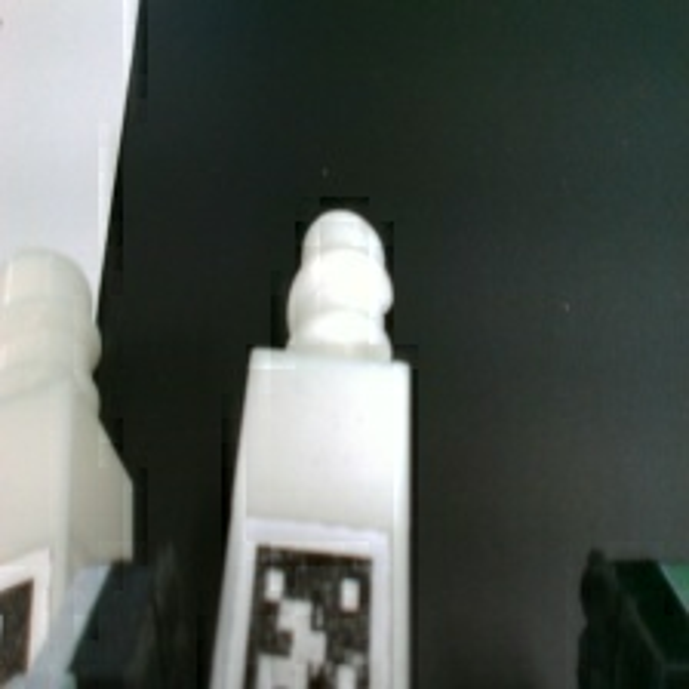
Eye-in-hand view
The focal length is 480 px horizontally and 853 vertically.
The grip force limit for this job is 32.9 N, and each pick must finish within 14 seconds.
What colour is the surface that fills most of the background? The background surface is black.
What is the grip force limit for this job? The grip force limit is 32.9 N.
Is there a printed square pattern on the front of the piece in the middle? Yes, the middle piece has a printed square pattern on its front.
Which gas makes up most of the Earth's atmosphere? Nitrogen makes up most of the Earth's atmosphere.
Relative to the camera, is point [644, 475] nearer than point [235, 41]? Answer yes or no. Yes
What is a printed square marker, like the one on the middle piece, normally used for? It is normally used to let a camera identify an object and track its position.
